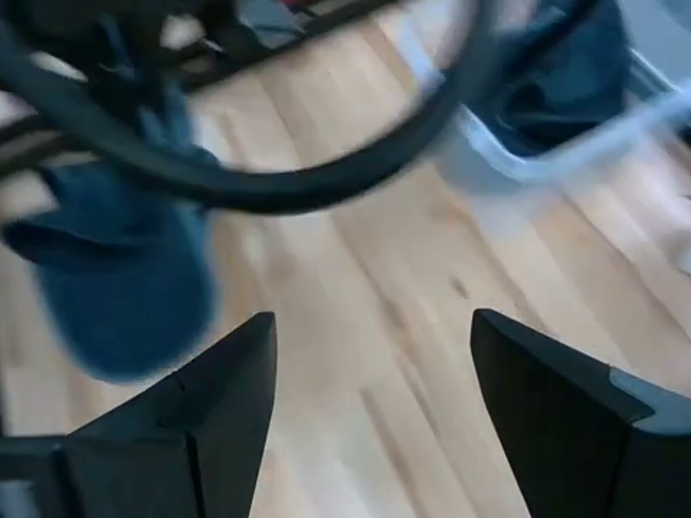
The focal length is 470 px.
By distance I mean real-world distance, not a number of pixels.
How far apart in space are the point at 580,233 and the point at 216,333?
36.8 cm

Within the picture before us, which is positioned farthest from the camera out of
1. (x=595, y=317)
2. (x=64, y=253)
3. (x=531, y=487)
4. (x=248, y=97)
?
(x=248, y=97)

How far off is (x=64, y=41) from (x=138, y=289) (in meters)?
0.150

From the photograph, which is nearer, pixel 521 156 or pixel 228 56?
pixel 521 156

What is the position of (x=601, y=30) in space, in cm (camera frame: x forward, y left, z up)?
(44.0, -24.2, 21.6)

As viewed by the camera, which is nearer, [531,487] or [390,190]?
[531,487]

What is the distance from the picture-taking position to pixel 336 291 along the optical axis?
462 millimetres

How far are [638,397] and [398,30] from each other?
23.80 inches

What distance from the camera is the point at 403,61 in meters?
0.567

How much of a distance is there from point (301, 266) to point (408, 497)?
0.230 m

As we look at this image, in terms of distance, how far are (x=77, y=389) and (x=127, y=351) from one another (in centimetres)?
22.6

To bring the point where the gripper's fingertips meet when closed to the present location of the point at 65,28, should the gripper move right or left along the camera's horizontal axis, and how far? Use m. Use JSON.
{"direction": "left", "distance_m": 0.126}

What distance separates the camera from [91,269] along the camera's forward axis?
1.024 feet

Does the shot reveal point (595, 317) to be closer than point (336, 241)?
Yes

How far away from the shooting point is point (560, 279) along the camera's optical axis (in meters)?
0.440

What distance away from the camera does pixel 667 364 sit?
401 mm

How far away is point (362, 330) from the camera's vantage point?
0.443 metres

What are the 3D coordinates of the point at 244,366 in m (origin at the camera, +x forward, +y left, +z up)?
(0.076, 0.017, -0.017)

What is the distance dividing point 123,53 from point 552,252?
0.393 m

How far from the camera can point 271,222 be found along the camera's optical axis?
1.642ft

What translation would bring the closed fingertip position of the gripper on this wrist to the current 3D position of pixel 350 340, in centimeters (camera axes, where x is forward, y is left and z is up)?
(33.2, 0.4, -5.9)

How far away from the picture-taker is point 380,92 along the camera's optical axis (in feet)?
1.812

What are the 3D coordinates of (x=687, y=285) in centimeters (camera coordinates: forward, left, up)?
(42.3, -30.9, -2.4)

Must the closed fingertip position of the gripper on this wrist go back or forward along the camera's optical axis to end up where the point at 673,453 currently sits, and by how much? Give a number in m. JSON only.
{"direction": "back", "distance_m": 0.056}

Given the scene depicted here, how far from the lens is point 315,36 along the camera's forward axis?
0.593m

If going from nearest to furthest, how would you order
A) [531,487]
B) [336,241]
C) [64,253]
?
[531,487] < [64,253] < [336,241]

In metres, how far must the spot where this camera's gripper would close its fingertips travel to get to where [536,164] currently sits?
0.264
